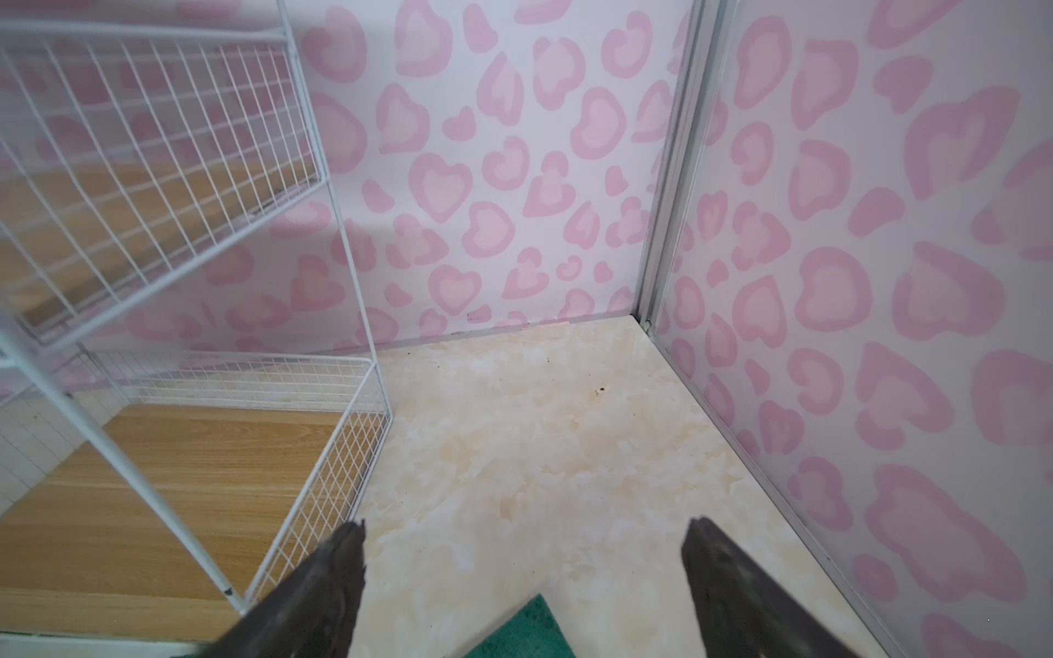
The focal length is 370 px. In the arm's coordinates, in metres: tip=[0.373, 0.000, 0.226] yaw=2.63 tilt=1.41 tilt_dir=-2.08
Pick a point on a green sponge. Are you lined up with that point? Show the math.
Green sponge: at (525, 636)
Where the gripper would land, going straight down: below the picture
Gap right in the picture: about 0.001 m
Gap up in the picture: about 0.039 m
Picture right, in the arm's axes = (cos(yaw), sin(yaw)) = (cos(2.63), sin(2.63)) = (-0.872, 0.490)
Picture up, in the arm's axes = (-sin(yaw), cos(yaw)) = (-0.490, -0.872)
Move = gap right * picture right + gap up * picture up = 0.001 * (-0.872, 0.490) + 0.039 * (-0.490, -0.872) = (-0.020, -0.034) m
Target = tip + move = (0.373, 0.000) + (-0.020, -0.034) = (0.353, -0.034) m
Distance to move = sqrt((-0.020)^2 + (-0.034)^2) = 0.039 m
Lined up (within 0.02 m)? 0.039 >= 0.02, so no
